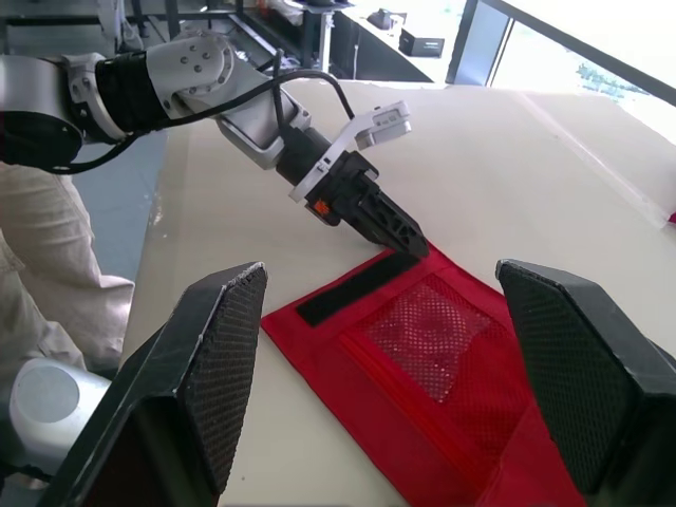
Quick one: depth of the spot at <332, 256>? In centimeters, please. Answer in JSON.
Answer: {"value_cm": 38.6}
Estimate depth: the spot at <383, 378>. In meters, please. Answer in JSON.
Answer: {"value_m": 0.295}
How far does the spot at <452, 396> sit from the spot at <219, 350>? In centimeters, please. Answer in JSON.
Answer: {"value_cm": 25.3}
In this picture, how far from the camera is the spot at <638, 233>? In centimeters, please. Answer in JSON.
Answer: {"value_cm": 46.1}
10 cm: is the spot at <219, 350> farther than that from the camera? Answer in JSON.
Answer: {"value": false}
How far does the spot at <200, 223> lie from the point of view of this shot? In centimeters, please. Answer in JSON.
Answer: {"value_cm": 40.2}
